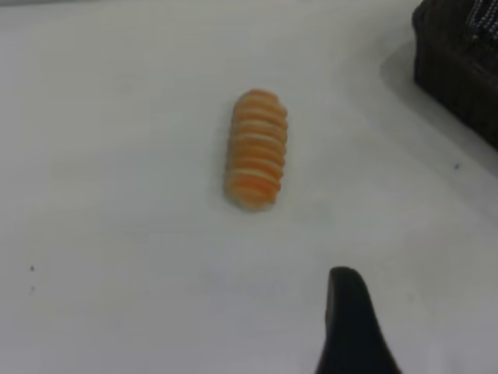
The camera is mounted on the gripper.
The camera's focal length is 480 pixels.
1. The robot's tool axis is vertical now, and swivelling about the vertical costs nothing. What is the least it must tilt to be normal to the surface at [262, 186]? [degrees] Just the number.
24
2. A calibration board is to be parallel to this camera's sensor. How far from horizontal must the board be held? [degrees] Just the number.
30
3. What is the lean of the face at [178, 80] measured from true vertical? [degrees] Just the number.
90
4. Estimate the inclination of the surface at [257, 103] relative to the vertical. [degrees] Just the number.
83
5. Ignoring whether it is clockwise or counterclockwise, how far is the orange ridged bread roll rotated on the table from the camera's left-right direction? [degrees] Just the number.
85
